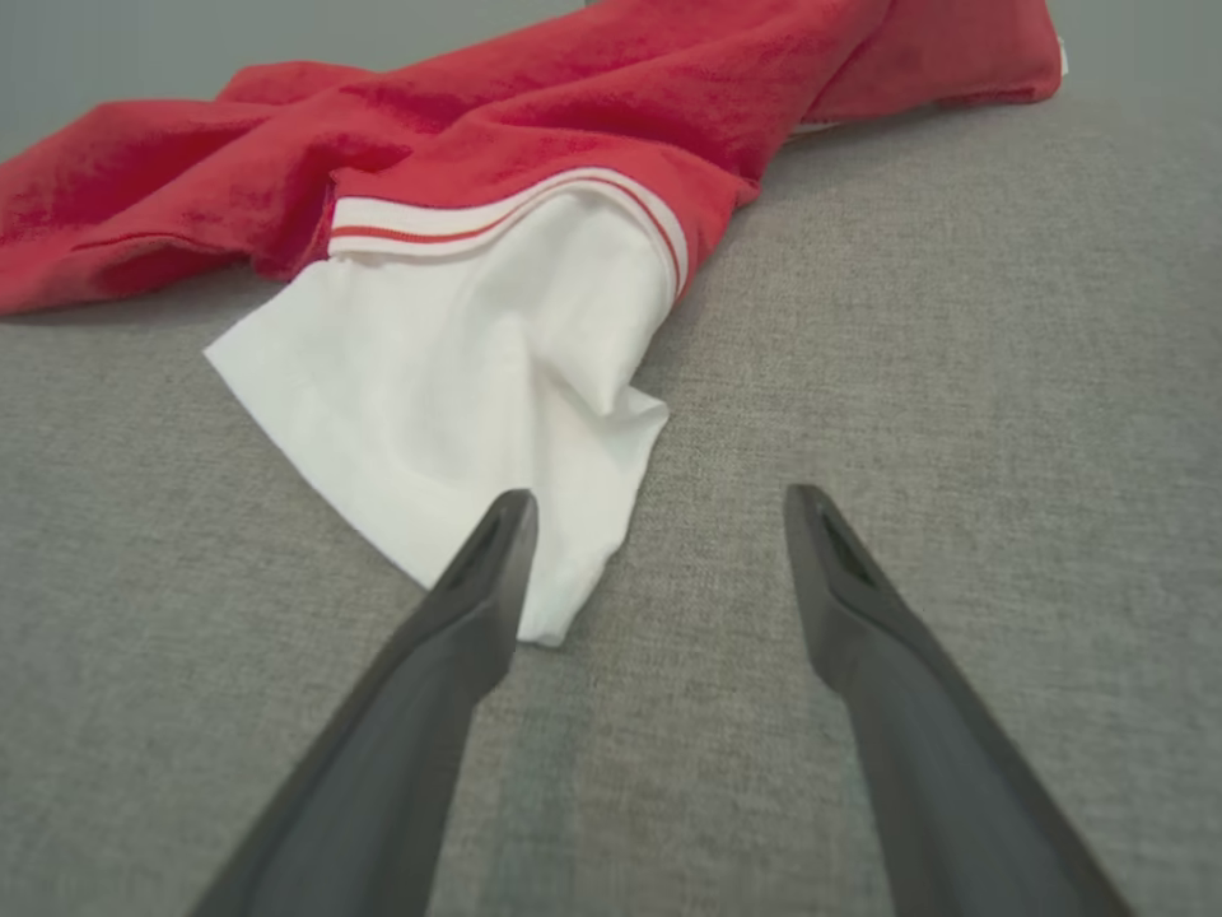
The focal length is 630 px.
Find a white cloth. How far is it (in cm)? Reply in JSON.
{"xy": [430, 367], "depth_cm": 15.2}
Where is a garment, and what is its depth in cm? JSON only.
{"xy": [493, 192], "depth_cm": 17.6}
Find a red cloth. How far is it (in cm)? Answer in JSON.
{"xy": [657, 91], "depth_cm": 17.8}
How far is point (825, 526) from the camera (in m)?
0.095
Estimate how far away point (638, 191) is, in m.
0.151
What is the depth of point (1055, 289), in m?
0.164
